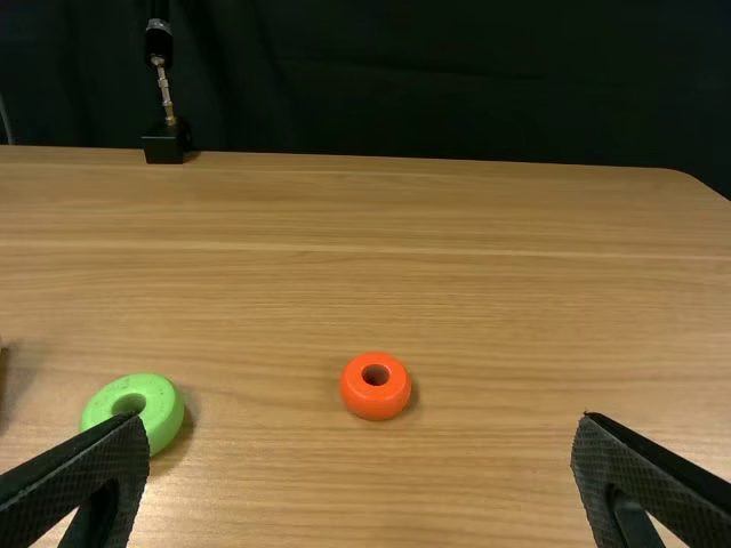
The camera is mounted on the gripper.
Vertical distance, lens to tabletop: 229 mm.
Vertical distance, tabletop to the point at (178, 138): 30 mm.
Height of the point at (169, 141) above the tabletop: 29 mm.
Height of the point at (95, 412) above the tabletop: 20 mm.
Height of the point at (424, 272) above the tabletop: 0 mm.
